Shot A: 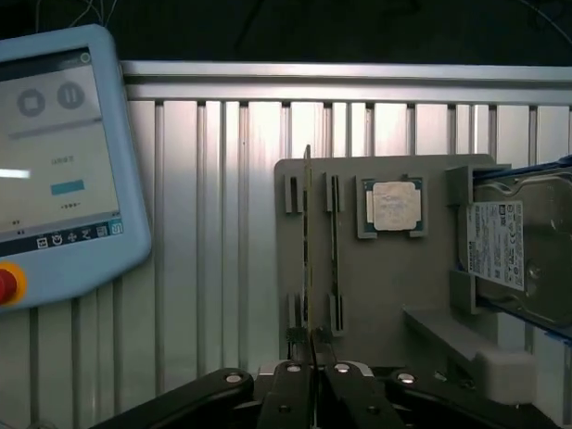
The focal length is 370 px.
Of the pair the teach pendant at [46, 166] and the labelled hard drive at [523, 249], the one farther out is the teach pendant.
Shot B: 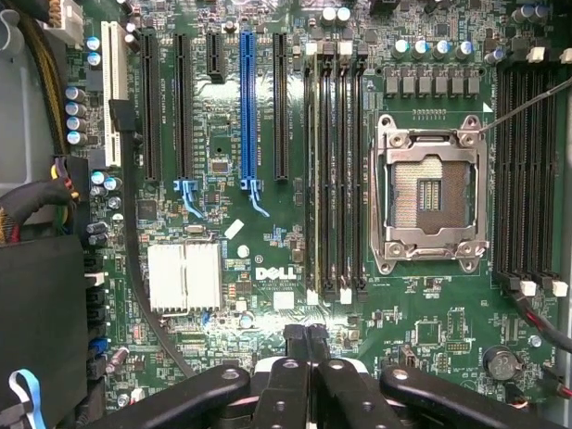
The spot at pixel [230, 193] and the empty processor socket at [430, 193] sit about 13 centimeters from each other.
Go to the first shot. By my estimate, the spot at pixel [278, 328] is 34 centimeters from the camera.
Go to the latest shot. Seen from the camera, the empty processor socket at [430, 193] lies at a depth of 24 centimeters.
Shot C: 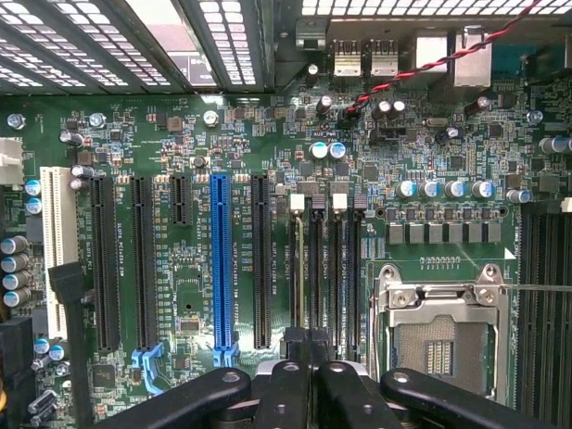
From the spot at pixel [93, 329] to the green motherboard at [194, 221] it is 8 centimeters.
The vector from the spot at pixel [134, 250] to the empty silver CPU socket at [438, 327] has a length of 17 centimeters.
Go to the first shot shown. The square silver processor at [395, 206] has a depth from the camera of 33 centimeters.
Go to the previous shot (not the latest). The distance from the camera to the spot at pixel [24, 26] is 19 centimeters.
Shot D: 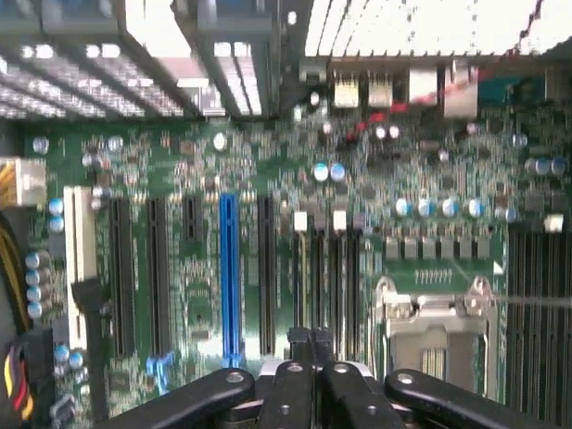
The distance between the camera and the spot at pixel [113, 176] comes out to 20 centimeters.
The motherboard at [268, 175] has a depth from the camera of 21 centimeters.
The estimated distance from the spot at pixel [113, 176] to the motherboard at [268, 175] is 9 centimeters.
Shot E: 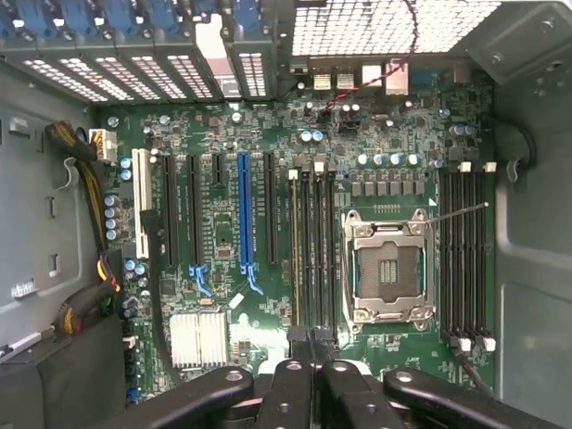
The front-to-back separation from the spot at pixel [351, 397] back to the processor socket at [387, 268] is 21 centimeters.
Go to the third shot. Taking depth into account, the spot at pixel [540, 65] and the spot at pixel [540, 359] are 16 centimeters apart.
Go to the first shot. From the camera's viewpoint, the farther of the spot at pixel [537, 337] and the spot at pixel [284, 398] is the spot at pixel [537, 337].
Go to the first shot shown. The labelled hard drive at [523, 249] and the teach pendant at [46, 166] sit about 38 centimeters from each other.
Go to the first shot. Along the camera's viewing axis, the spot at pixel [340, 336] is 34 centimeters out.
